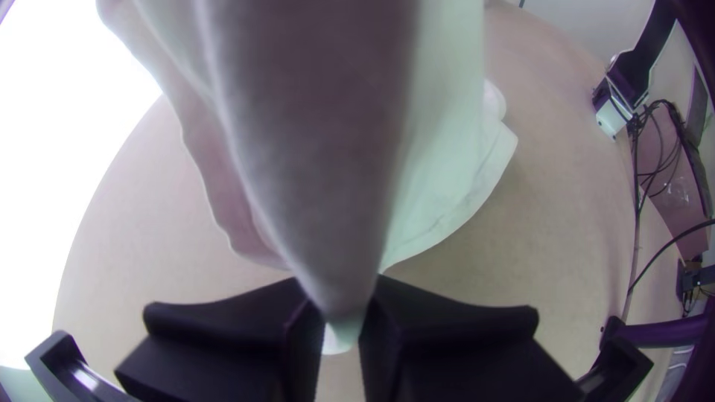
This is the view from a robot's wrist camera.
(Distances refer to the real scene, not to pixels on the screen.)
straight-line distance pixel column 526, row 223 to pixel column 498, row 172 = 5.9 centimetres
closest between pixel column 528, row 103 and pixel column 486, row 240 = pixel column 486, row 240
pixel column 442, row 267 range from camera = 20.0 centimetres
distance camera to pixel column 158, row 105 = 31.5 centimetres
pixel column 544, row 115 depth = 24.0 centimetres
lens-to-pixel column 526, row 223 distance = 20.2 centimetres
